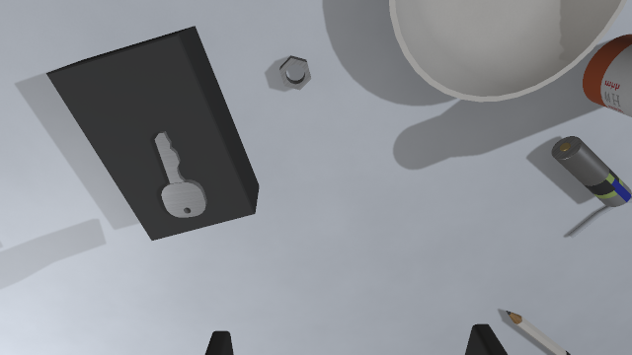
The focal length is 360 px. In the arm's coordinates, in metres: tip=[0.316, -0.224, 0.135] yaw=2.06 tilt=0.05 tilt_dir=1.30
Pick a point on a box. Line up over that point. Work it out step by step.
Box: pixel (154, 104)
Spot straight below the gripper: (314, 133)
Offset right in the image ≈ -0.081 m
Offset up in the image ≈ 0.032 m
Image right, in the arm's axes = (cos(yaw), sin(yaw)) = (cos(2.06), sin(2.06)) = (-0.470, 0.883)
Image up, in the arm's axes = (-sin(yaw), cos(yaw)) = (-0.883, -0.470)
Move = offset right * image right + offset up * image up = -0.081 * (-0.470, 0.883) + 0.032 * (-0.883, -0.470) = (0.010, -0.087) m
New position = tip + move = (0.316, -0.224) + (0.010, -0.087) = (0.326, -0.311) m
Distance to move = sqrt(0.010^2 + (-0.087)^2) = 0.088 m
Lined up already (within 0.02 m)? 0.088 >= 0.02, so no
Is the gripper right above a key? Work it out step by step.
Key: pixel (179, 186)
Spot straight below the gripper: (314, 133)
Offset right in the image ≈ -0.076 m
Offset up in the image ≈ -0.014 m
Image right, in the arm's axes = (cos(yaw), sin(yaw)) = (cos(2.06), sin(2.06)) = (-0.470, 0.883)
Image up, in the arm's axes = (-sin(yaw), cos(yaw)) = (-0.883, -0.470)
Move = offset right * image right + offset up * image up = -0.076 * (-0.470, 0.883) + (-0.014) * (-0.883, -0.470) = (0.048, -0.061) m
New position = tip + move = (0.316, -0.224) + (0.048, -0.061) = (0.364, -0.285) m
Distance to move = sqrt(0.048^2 + (-0.061)^2) = 0.078 m
Lined up (within 0.02 m)? 0.078 >= 0.02, so no
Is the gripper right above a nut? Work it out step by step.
Nut: pixel (290, 82)
Spot straight below the gripper: (314, 133)
Offset right in the image ≈ -0.013 m
Offset up in the image ≈ 0.034 m
Image right, in the arm's axes = (cos(yaw), sin(yaw)) = (cos(2.06), sin(2.06)) = (-0.470, 0.883)
Image up, in the arm's axes = (-sin(yaw), cos(yaw)) = (-0.883, -0.470)
Move = offset right * image right + offset up * image up = -0.013 * (-0.470, 0.883) + 0.034 * (-0.883, -0.470) = (-0.024, -0.027) m
New position = tip + move = (0.316, -0.224) + (-0.024, -0.027) = (0.292, -0.251) m
Distance to move = sqrt((-0.024)^2 + (-0.027)^2) = 0.036 m
Lined up (within 0.02 m)? 0.036 >= 0.02, so no
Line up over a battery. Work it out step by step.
Battery: pixel (591, 172)
Spot straight below the gripper: (314, 133)
Offset right in the image ≈ 0.180 m
Offset up in the image ≈ -0.026 m
Image right, in the arm's axes = (cos(yaw), sin(yaw)) = (cos(2.06), sin(2.06)) = (-0.470, 0.883)
Image up, in the arm's axes = (-sin(yaw), cos(yaw)) = (-0.883, -0.470)
Move = offset right * image right + offset up * image up = 0.180 * (-0.470, 0.883) + (-0.026) * (-0.883, -0.470) = (-0.062, 0.171) m
New position = tip + move = (0.316, -0.224) + (-0.062, 0.171) = (0.254, -0.053) m
Distance to move = sqrt((-0.062)^2 + 0.171^2) = 0.182 m
Lined up already (within 0.02 m)? 0.182 >= 0.02, so no
